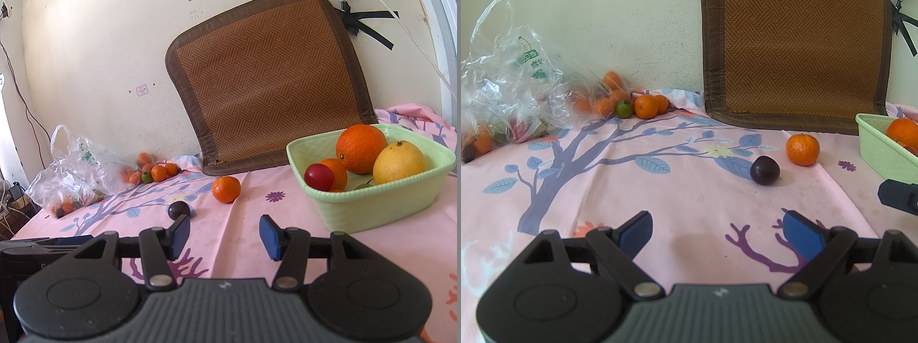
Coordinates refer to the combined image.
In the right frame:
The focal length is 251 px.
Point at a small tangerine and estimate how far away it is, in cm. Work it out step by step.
Position in the image: (803, 149)
Opposite edges: (803, 134), (803, 166)
Apparent size = 166 - 134 = 32 px
True size ≈ 3.6 cm
Depth = focal length × true size / apparent size = 251 × 3.6 / 32 = 28.2 cm
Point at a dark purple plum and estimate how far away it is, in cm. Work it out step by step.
Position in the image: (765, 170)
Opposite edges: (751, 164), (778, 178)
Apparent size = √((778 - 751)² + (178 - 164)²) = 30 px
True size ≈ 2.9 cm
Depth = focal length × true size / apparent size = 251 × 2.9 / 30 = 24.3 cm
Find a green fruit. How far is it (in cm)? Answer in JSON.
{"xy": [623, 109], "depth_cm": 35.2}
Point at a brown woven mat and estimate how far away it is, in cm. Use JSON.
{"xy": [796, 40], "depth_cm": 39.1}
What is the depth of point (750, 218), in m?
0.197
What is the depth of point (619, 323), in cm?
4.6
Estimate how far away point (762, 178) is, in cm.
23.1
